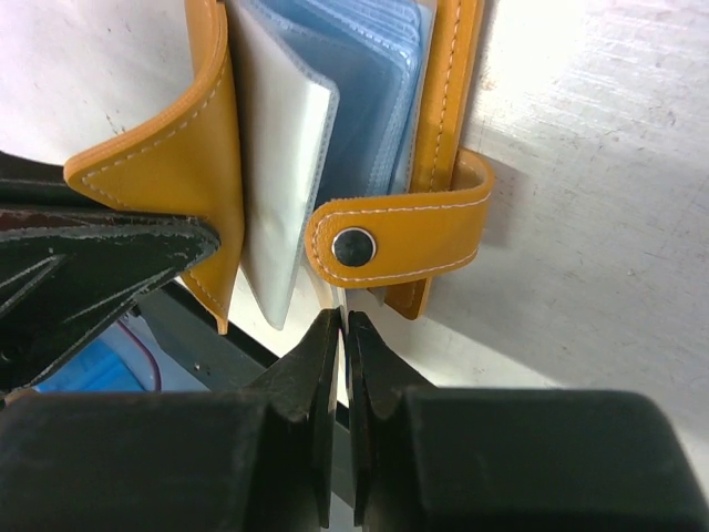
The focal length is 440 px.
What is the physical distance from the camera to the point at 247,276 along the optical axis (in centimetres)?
15.3

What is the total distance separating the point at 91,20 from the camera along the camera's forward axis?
173 mm

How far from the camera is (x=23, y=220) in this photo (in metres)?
0.099

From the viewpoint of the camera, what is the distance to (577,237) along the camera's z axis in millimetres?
98

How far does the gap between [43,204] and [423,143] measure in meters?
0.093

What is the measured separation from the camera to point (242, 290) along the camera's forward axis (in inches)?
9.39

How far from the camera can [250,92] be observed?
0.104m

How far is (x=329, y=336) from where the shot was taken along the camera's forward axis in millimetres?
115

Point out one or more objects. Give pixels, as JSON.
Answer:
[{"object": "clear blue-tinted sleeves", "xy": [355, 89]}]

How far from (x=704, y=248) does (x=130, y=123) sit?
0.221 m

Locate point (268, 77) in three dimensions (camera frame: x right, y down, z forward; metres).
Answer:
(-0.018, -0.041, 0.094)

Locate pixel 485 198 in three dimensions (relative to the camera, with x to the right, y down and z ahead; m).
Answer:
(0.029, -0.014, 0.093)

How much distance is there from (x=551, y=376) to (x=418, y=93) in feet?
0.293

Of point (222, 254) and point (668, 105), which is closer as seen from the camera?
point (668, 105)

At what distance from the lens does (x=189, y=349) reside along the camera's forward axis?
389 mm

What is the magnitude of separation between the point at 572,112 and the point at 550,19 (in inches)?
0.68

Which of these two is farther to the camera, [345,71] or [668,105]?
[345,71]

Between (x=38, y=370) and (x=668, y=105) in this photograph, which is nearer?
(x=668, y=105)
